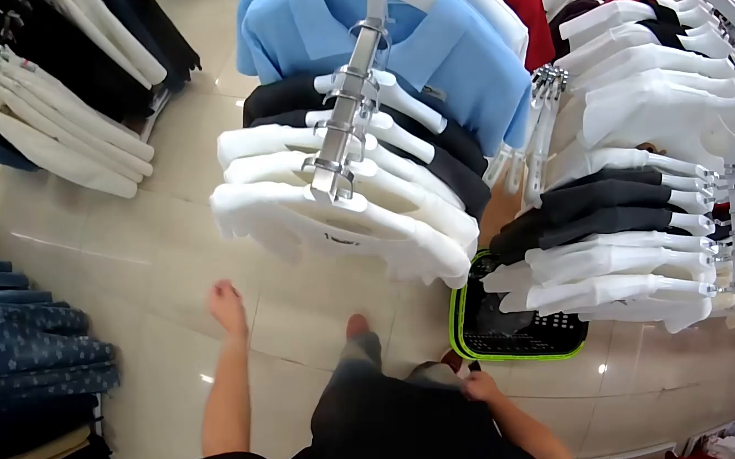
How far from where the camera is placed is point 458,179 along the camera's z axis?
0.47 metres

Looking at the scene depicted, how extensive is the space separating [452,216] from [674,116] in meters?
0.43

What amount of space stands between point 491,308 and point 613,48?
117.2 cm

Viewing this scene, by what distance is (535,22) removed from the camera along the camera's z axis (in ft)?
1.39

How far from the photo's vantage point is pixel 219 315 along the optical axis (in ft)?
1.97

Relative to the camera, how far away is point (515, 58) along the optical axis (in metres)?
0.34

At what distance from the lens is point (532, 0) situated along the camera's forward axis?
0.39 metres

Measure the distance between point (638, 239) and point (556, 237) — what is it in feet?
0.52

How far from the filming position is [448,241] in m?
0.45

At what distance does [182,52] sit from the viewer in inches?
57.79

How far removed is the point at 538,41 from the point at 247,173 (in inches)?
20.45

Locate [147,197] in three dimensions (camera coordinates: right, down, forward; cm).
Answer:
(-118.5, -15.7, 156.9)

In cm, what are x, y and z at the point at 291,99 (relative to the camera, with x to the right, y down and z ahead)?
(-11.3, -19.1, 47.1)

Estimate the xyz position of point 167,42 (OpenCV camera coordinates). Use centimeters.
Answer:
(-102.9, -93.2, 133.5)

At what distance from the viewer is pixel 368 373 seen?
2.352 feet

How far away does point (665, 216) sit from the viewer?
430mm
